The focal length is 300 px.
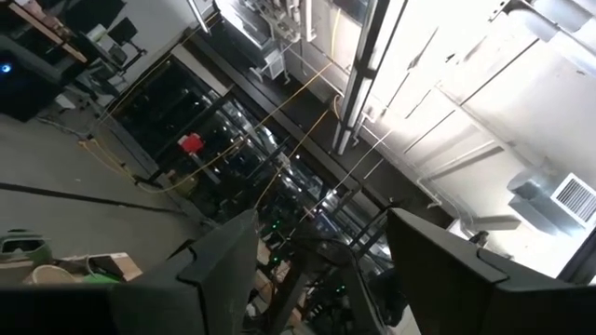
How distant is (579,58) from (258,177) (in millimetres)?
3977

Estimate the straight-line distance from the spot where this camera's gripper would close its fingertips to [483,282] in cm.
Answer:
5.7

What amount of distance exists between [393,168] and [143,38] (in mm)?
4370

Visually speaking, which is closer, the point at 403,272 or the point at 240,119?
the point at 403,272

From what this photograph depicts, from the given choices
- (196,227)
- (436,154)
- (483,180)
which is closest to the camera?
(483,180)

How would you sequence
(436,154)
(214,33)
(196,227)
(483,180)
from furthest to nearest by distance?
1. (214,33)
2. (196,227)
3. (436,154)
4. (483,180)

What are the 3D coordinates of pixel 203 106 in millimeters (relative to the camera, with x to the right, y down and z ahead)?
(-1621, -1074, 5063)

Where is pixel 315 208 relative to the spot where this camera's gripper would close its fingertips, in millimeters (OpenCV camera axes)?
(227, 580, 4602)

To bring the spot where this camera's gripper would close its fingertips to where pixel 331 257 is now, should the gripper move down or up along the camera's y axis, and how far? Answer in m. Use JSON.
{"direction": "down", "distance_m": 0.164}

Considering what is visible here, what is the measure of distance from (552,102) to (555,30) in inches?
40.95

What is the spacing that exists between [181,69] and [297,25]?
250.6 cm

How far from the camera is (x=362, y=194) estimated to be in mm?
4816

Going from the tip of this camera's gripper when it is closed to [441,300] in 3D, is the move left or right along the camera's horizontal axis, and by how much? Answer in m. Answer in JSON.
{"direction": "right", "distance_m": 0.025}

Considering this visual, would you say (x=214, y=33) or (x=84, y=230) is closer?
(x=84, y=230)

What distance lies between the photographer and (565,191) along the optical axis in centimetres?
225.8

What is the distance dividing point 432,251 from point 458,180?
13.531 ft

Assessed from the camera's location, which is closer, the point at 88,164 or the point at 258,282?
the point at 258,282

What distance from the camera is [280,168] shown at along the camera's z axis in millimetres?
4835

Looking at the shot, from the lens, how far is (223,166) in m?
4.79

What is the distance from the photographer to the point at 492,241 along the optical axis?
12.209 feet

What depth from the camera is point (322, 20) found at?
3.63 metres

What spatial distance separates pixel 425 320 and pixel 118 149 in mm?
5262

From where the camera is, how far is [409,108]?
346.0 cm

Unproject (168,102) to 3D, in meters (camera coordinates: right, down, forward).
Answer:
(-2.223, -1.141, 5.068)

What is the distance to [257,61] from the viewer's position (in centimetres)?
510.4

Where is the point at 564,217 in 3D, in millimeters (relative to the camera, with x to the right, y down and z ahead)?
(2044, 362, 2303)

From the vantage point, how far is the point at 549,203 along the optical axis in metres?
2.32
